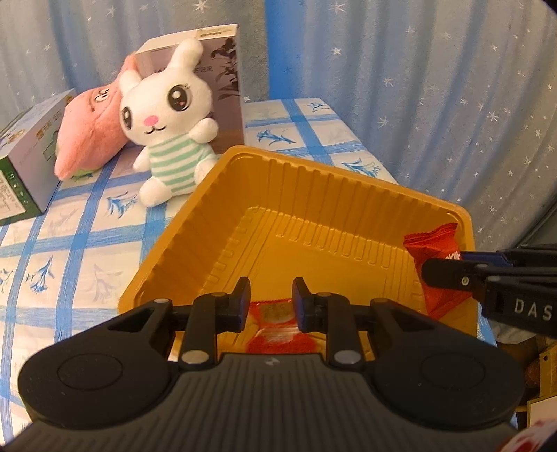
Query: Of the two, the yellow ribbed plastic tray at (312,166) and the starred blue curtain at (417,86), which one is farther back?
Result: the starred blue curtain
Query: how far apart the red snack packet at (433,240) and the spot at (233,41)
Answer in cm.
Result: 30.3 cm
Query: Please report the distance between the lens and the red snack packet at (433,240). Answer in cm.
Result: 15.6 cm
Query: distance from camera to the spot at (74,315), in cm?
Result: 21.6 cm
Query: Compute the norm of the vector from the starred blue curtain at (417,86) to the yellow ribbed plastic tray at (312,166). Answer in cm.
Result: 42.3 cm
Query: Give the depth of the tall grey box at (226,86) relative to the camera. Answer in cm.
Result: 30.8 cm
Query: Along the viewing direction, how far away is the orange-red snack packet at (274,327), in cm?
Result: 19.5 cm
